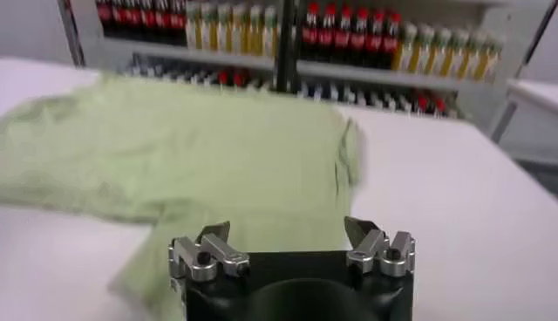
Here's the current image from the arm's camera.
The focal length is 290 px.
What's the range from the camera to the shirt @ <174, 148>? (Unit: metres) 0.39 metres
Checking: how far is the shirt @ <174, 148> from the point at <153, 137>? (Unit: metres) 0.04 metres
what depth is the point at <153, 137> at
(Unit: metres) 0.40 metres
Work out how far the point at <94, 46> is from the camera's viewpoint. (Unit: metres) 1.46 metres
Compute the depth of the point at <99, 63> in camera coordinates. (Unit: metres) 1.49 metres
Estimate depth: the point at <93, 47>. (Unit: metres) 1.46 metres
